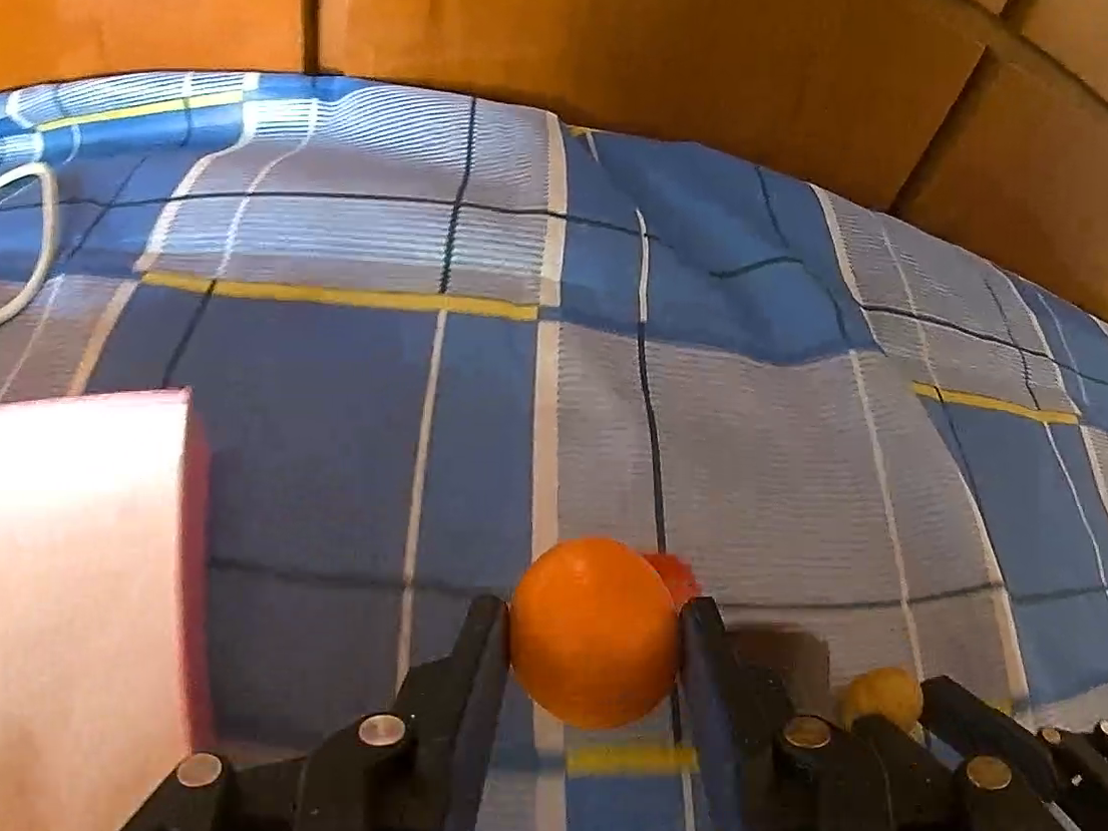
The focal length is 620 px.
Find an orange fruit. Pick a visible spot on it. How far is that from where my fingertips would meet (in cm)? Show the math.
Where the fingertips would meet: at (588, 611), depth ~ 13.1 cm
Orange fruit: at (593, 609), depth ~ 11.1 cm
Forward = object depth - fingertip depth = 11.1 - 13.1 = -2.0 cm
Right of the fingertips ~ 0.1 cm
Down from the fingertips ~ -0.6 cm
Distance = sqrt(forward**2 + right**2 + down**2) = sqrt((-2.0)**2 + 0.1**2 + (-0.6)**2) = 2.1 cm
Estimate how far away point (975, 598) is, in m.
0.195
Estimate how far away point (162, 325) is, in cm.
18.6
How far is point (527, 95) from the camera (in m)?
0.302
